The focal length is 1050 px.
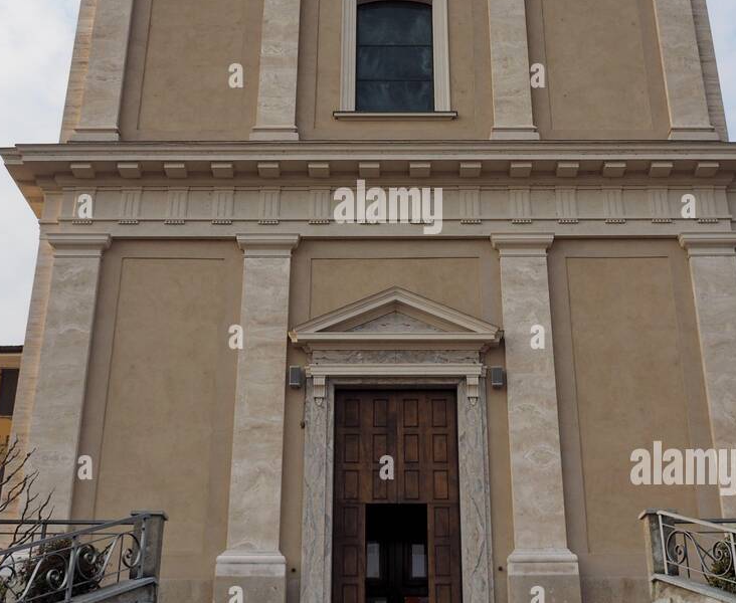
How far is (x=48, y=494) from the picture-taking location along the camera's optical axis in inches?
542

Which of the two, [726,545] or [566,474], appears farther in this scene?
[566,474]

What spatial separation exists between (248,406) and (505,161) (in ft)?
16.6

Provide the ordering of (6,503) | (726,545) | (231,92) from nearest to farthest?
1. (726,545)
2. (6,503)
3. (231,92)

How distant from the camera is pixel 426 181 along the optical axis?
1523 cm

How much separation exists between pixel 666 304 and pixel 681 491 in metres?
2.66

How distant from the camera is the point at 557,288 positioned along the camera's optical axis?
48.7 feet

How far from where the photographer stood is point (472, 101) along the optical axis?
1616 centimetres

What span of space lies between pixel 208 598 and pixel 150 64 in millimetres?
8334

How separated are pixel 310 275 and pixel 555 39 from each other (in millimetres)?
5692

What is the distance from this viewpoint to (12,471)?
1397 centimetres

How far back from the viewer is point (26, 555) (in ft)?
42.8

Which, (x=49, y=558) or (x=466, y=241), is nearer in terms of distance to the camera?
(x=49, y=558)

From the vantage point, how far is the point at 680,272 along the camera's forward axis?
1496 cm

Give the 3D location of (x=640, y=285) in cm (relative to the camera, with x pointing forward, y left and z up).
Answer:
(1491, -391, 23)

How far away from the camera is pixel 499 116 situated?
52.0 feet

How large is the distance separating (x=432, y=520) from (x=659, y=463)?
10.2 feet

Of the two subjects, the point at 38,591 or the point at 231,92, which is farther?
the point at 231,92

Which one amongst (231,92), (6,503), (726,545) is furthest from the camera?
(231,92)

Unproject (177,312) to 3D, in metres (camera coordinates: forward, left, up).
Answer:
(14.88, 2.69, -0.14)

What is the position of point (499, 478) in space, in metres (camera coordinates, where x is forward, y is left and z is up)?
(13.81, -1.72, -2.32)

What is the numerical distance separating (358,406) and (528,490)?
8.33ft

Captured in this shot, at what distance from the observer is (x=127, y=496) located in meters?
13.9
